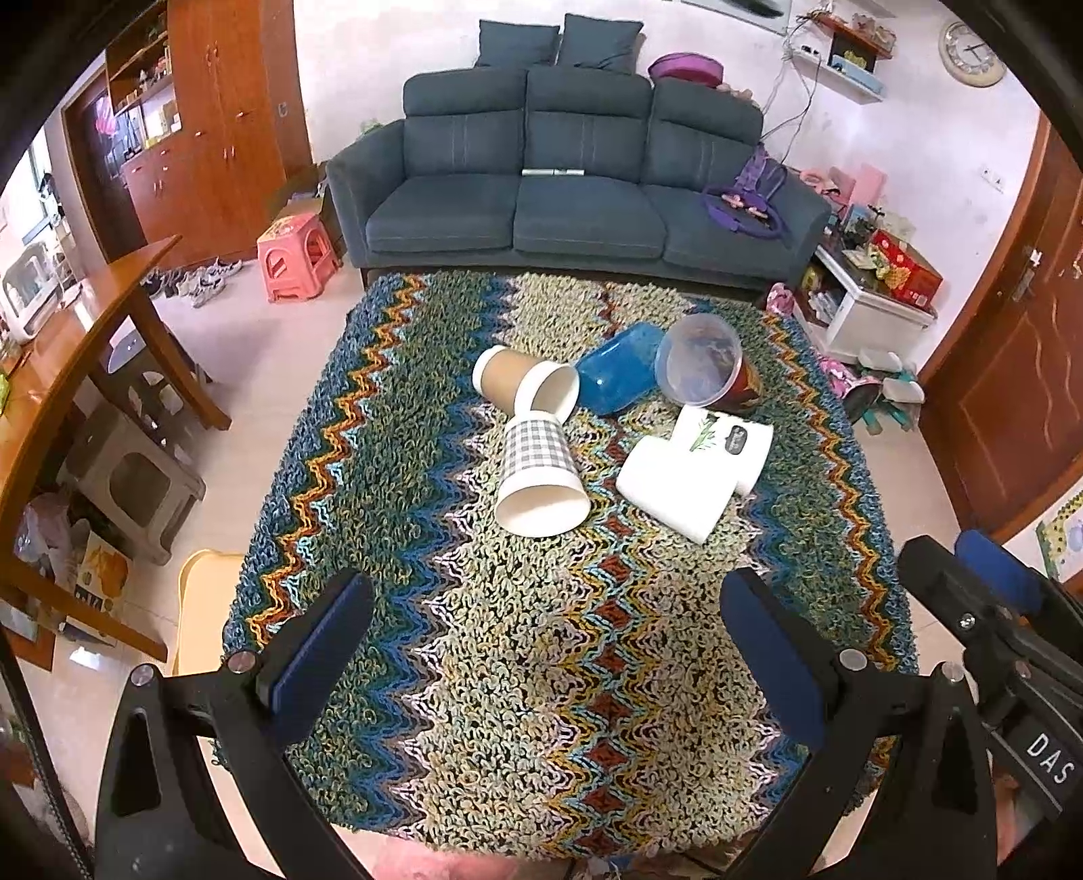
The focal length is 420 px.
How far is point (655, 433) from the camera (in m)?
0.414
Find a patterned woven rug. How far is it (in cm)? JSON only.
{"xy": [562, 694], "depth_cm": 26.2}
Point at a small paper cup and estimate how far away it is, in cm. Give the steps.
Location: (543, 499)
Edge pixels: (509, 420), (552, 535)
Apparent size = sqrt((552 - 509)^2 + (535 - 420)^2) = 123 px
True size ≈ 10.2 cm
Depth = focal length * true size / apparent size = 420 * 10.2 / 123 = 34.8 cm
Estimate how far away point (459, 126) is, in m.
1.401
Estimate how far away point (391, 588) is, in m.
0.303
